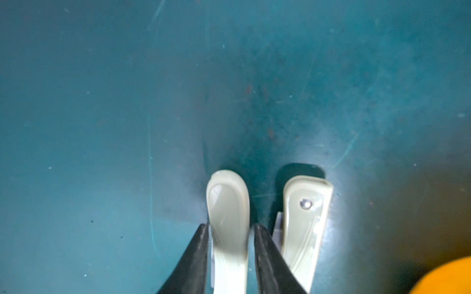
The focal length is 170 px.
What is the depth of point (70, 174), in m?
0.108
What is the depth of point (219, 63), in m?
0.078
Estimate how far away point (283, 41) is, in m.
0.071
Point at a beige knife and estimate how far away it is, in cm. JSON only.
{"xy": [229, 209], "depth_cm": 8.3}
